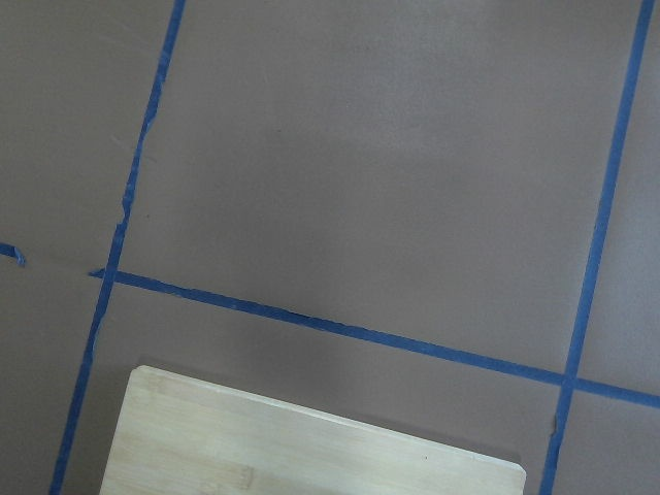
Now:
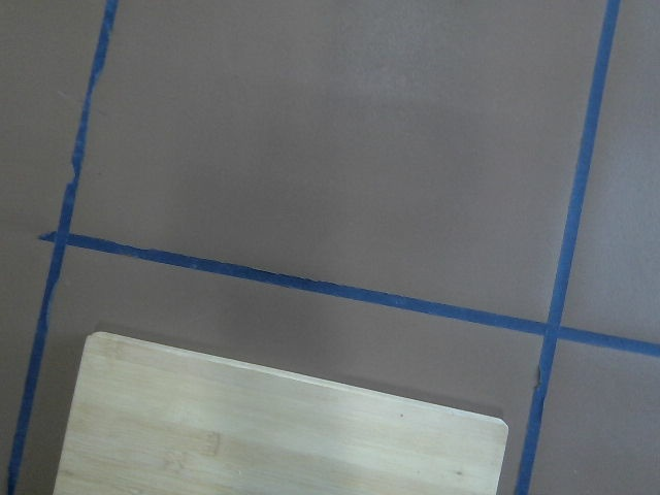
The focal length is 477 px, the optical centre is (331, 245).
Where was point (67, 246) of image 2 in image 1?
[115, 283]
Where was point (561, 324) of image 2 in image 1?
[577, 376]
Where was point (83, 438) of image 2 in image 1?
[123, 467]
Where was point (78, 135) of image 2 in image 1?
[130, 180]
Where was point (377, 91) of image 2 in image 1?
[411, 150]
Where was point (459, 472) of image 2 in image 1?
out of view
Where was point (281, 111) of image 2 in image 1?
[320, 165]
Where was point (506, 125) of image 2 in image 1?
[531, 186]
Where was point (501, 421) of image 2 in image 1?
[519, 466]
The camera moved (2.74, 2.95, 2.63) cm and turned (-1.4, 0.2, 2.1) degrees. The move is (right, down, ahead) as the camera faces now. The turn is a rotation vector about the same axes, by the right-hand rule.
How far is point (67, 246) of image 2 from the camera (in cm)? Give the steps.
Match in image 1: (115, 283)
Lens distortion: small
Corrected for the turn = (115, 283) rotated by (1.4, -0.2, -2.1) degrees = (115, 279)
Parallax in x = 115 − 67 = 48 px
Pixels from centre = 115 − 331 = -216 px
Depth = (focal length × move right − pixels from centre × move ahead) ÷ parallax = (477 × 2.74 − (-216) × 2.63) ÷ 48 = (1306.98 − (-568.08)) ÷ 48 = 1875.06 ÷ 48 = 39.1 cm
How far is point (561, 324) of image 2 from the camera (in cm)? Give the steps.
Match in image 1: (577, 376)
Lens distortion: small
Corrected for the turn = (577, 376) rotated by (1.4, -0.2, -2.1) degrees = (578, 354)
Parallax in y = 354 − 324 = 30 px
Pixels from centre = 354 − 245 = 109 px
Depth = (focal length × move down − pixels from centre × move ahead) ÷ parallax = (477 × 2.95 − 109 × 2.63) ÷ 30 = (1407.15 − 286.67) ÷ 30 = 1120.48 ÷ 30 = 37.3 cm
